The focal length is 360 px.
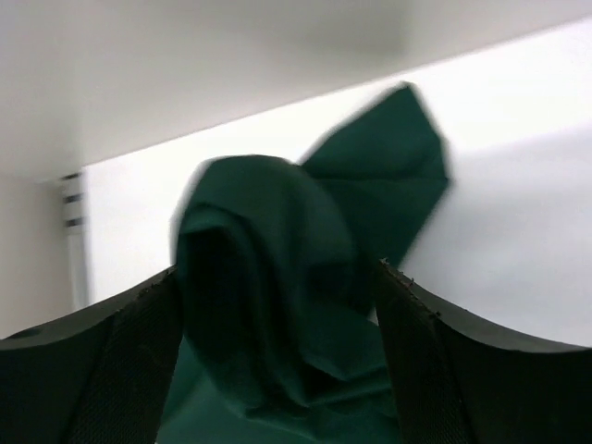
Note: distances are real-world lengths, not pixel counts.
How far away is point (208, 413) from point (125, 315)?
10.01 inches

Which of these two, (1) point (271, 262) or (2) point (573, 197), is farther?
(2) point (573, 197)

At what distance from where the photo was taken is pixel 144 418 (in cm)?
10.2

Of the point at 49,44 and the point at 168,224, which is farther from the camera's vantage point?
the point at 168,224

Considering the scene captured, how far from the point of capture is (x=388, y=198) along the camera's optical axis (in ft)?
0.947

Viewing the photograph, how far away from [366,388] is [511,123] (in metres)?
0.225

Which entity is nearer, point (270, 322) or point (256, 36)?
point (270, 322)

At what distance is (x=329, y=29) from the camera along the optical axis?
0.791 feet

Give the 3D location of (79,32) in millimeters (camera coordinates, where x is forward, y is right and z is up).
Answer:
(208, -126, 112)

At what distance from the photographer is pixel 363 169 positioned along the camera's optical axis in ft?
0.993

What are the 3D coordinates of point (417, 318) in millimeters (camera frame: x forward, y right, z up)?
(93, 31, -24)

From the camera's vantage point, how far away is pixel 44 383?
6.2 cm

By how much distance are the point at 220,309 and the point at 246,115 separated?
262 millimetres

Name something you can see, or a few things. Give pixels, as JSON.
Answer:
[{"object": "cloth", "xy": [278, 213]}]

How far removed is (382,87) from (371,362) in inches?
8.95

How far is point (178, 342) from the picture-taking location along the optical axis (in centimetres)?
13.1

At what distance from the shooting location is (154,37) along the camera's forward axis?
22.3 cm

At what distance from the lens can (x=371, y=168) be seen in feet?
0.986
